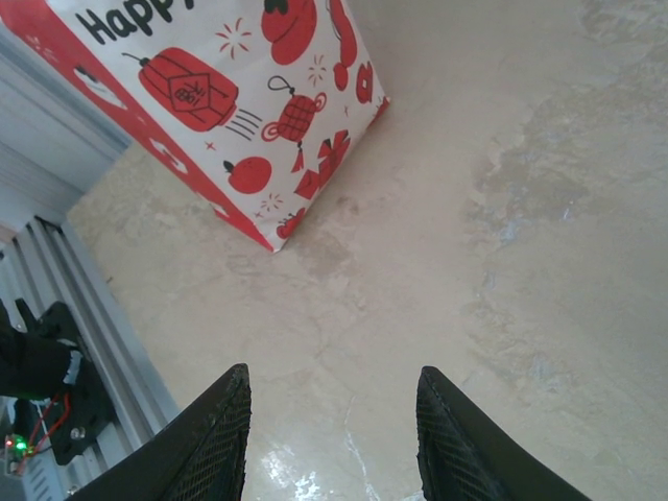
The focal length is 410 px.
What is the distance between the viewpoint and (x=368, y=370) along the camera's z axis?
32.5cm

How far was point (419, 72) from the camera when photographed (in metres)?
0.447

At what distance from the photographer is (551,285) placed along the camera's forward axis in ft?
0.975

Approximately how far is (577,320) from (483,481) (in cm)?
26.6

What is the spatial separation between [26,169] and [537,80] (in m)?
0.693

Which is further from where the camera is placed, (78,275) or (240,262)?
(78,275)

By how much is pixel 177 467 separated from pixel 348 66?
341 mm

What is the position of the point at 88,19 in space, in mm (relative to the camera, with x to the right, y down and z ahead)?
(-131, -123, 219)

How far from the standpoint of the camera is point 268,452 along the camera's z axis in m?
0.328

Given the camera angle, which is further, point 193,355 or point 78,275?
point 78,275

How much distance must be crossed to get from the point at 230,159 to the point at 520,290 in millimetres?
239

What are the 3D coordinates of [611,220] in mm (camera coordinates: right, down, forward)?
(206, -20, 300)

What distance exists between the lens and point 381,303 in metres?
0.345

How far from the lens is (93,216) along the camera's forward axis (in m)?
0.584

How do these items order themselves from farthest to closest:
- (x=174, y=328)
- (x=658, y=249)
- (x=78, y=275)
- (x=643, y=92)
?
(x=78, y=275)
(x=174, y=328)
(x=643, y=92)
(x=658, y=249)

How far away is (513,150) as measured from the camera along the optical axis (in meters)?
0.358

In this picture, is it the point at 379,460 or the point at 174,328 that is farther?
the point at 174,328

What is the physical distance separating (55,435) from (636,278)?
0.532 m

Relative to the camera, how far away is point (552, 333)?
0.283 meters

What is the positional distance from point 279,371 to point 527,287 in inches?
8.37

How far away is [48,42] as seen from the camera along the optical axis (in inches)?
9.64

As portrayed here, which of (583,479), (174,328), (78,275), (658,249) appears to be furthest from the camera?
(78,275)

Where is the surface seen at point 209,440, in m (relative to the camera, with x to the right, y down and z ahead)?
(-0.021, 0.034, 0.072)
